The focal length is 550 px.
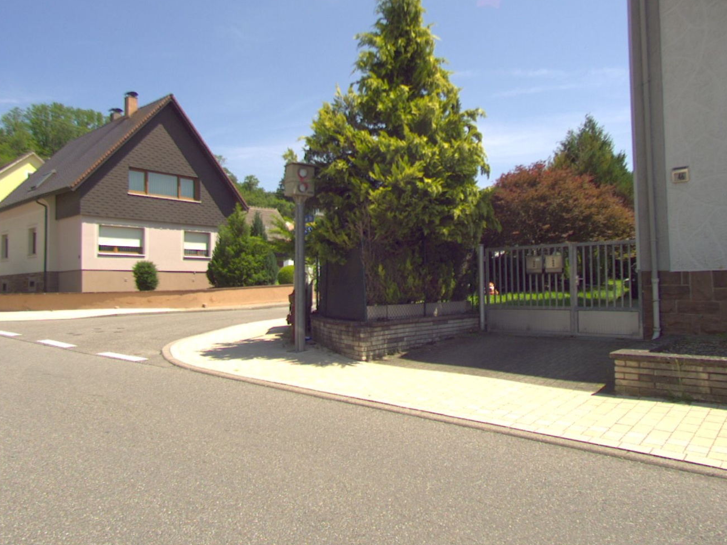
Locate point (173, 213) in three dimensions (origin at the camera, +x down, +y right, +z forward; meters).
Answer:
(-2.86, -9.47, 27.61)

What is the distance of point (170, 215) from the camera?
2749 centimetres

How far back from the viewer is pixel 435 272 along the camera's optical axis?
33.6 ft

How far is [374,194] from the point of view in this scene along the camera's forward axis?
362 inches

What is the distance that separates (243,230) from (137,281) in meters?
5.80

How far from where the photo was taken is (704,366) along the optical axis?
18.9ft

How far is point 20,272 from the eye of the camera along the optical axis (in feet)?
93.6

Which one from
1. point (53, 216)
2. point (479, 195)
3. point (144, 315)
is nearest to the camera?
point (479, 195)

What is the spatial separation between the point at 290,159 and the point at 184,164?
20.0 m

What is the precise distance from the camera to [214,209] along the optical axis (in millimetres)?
29553

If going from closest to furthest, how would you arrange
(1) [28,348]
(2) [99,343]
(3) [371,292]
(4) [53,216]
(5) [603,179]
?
(3) [371,292]
(1) [28,348]
(2) [99,343]
(5) [603,179]
(4) [53,216]

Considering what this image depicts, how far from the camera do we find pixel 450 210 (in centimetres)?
909

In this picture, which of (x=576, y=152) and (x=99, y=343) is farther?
(x=576, y=152)

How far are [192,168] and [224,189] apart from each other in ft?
7.02

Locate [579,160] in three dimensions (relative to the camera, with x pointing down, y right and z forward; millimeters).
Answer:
(-4420, 8824, 22658)

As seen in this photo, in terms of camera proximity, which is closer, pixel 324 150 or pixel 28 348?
pixel 324 150

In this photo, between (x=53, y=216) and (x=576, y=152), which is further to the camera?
(x=53, y=216)

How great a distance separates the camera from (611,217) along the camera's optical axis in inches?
697

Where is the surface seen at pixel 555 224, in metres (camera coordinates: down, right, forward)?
(-1.50, 6.20, 17.97)

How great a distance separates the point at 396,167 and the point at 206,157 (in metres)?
22.3

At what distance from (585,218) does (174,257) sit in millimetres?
19413

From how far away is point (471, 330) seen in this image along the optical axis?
1092cm

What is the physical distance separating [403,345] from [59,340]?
8655mm
